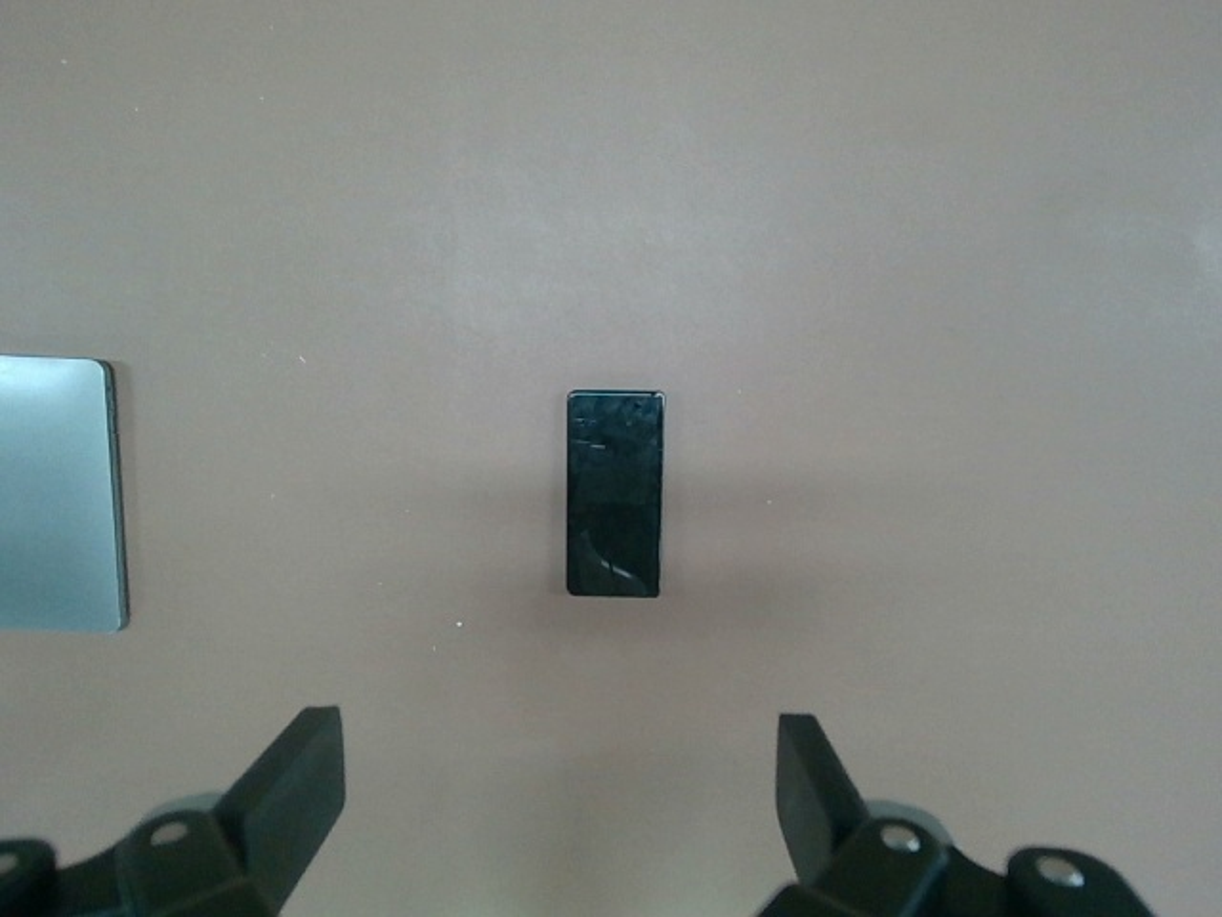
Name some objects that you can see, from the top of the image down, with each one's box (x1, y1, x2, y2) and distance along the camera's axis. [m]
- silver laptop: [0, 355, 128, 632]; 0.564 m
- black smartphone: [567, 390, 664, 598]; 0.549 m

